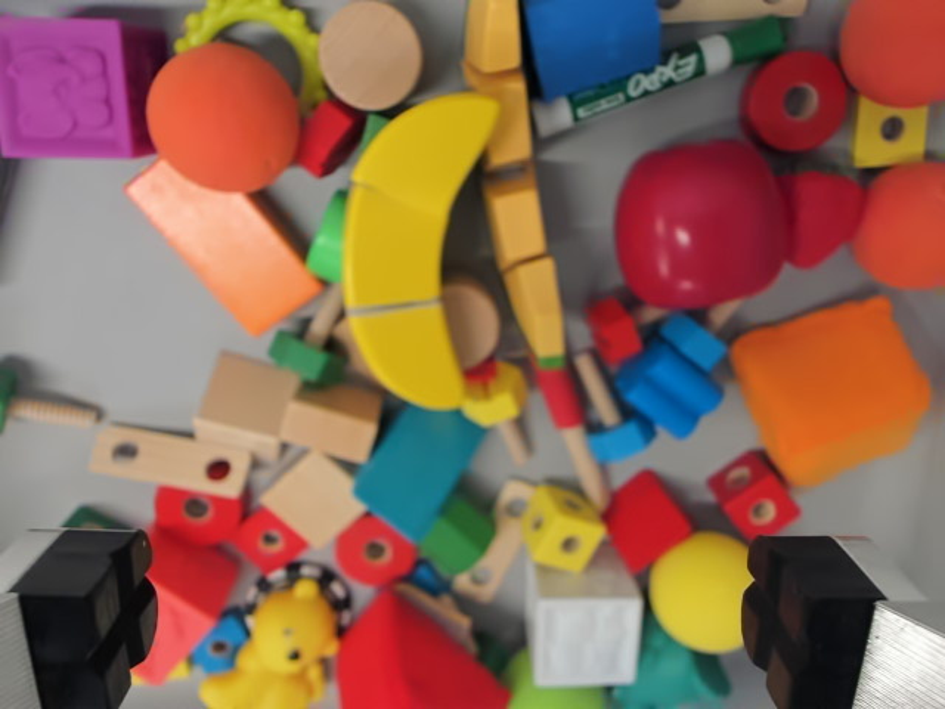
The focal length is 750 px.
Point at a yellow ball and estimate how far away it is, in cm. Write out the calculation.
Location: (702, 590)
Edges: (689, 647), (707, 530)
Size in the image = sqrt((707 - 689)^2 + (647 - 530)^2) = 118 px
Physical size ≈ 6.2 cm
Distance from the camera = focal length * physical size / size in the image = 750 * 6.2 / 118 = 39.4 cm
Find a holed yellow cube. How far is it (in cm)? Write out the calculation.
Location: (564, 529)
Edges: (525, 514), (598, 545)
Size in the image = sqrt((598 - 525)^2 + (545 - 514)^2) = 79 px
Physical size ≈ 4.3 cm
Distance from the camera = focal length * physical size / size in the image = 750 * 4.3 / 79 = 40.8 cm
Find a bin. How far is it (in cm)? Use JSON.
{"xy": [67, 297], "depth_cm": 38.4}
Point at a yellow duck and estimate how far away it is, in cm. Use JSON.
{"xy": [288, 643], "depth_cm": 41.1}
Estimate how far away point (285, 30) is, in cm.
33.5
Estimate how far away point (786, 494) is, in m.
0.408
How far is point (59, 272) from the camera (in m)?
0.379
